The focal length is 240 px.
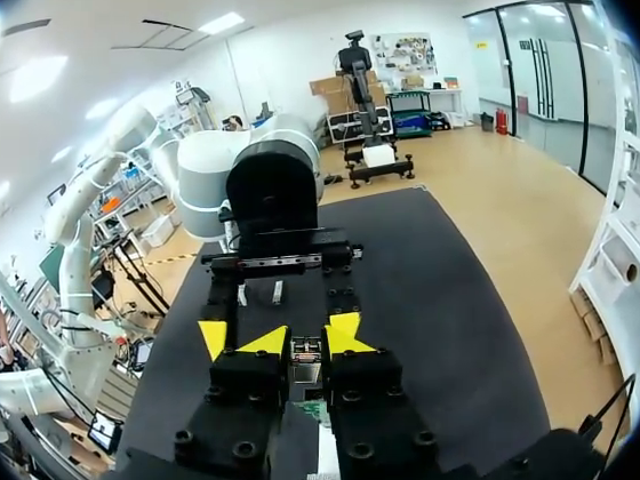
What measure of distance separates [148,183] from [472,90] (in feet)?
18.307

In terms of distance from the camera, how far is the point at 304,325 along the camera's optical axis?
1.257ft

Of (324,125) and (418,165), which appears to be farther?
(324,125)

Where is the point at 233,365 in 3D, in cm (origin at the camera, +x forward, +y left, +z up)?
(7.5, 3.1, -4.5)

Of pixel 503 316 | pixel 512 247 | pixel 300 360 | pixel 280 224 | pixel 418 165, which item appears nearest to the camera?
pixel 300 360

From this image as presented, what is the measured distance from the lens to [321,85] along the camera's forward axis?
2916 millimetres

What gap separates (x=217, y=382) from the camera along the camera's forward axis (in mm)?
71

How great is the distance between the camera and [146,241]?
2593 millimetres

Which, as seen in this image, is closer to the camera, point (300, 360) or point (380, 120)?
point (300, 360)

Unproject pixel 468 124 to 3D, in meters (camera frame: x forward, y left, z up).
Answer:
(3.417, -2.704, 2.111)

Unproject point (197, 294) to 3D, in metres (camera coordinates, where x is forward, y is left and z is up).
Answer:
(0.505, 0.288, -0.128)

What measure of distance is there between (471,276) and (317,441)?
0.358 m

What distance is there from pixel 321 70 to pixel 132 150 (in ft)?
11.475

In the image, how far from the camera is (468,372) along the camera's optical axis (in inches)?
9.52

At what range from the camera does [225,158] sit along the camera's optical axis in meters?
0.284

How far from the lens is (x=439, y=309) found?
13.26 inches

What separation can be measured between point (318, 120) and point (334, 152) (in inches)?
25.90

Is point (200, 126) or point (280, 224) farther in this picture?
point (200, 126)

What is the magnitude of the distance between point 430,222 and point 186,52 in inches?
175.46

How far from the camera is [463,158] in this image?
241.8 cm

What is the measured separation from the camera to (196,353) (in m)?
0.369

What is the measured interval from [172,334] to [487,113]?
17.122 ft

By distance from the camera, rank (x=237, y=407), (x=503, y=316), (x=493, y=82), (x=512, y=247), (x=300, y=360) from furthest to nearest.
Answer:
(x=493, y=82) → (x=512, y=247) → (x=503, y=316) → (x=300, y=360) → (x=237, y=407)
